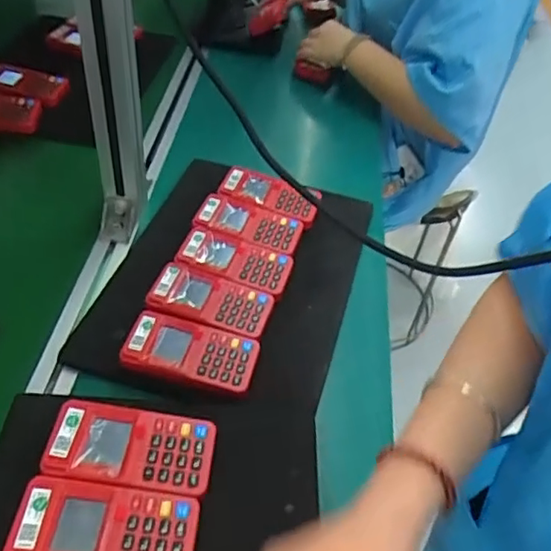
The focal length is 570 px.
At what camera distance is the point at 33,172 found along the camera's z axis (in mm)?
817

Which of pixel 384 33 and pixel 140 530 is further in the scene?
pixel 384 33

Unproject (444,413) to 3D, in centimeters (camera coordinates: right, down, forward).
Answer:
(10.2, 8.3, 34.7)

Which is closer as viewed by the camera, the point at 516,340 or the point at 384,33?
the point at 516,340

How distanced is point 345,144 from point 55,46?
0.51 m

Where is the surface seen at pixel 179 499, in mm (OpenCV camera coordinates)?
(-69, 162, 415)

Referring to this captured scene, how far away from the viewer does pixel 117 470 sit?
0.42 meters

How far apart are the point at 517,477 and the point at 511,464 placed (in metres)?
0.01

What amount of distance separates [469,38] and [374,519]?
61.3 centimetres

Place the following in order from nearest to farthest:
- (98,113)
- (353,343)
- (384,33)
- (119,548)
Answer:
(119,548), (353,343), (98,113), (384,33)

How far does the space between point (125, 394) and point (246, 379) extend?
11.3cm

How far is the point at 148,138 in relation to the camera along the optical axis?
738mm

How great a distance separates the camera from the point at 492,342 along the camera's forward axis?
396mm

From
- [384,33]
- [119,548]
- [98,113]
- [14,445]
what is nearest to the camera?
[119,548]

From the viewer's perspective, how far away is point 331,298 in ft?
2.00

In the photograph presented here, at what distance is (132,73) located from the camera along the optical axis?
748 millimetres

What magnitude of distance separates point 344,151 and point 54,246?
1.707ft

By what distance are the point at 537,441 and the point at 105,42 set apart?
0.57 m

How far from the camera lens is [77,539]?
1.264 ft

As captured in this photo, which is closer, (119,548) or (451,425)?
(451,425)

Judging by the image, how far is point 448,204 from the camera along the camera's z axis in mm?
1129

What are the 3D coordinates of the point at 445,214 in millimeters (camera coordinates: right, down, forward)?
(338, -121, 1142)

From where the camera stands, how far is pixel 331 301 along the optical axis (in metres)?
0.61
